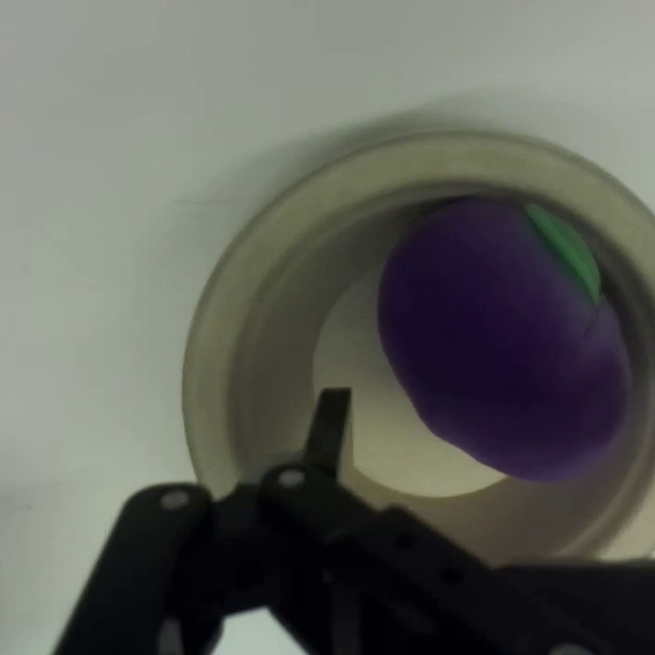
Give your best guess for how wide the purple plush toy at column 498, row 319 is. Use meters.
0.06 m
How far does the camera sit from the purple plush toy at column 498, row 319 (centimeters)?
17 cm
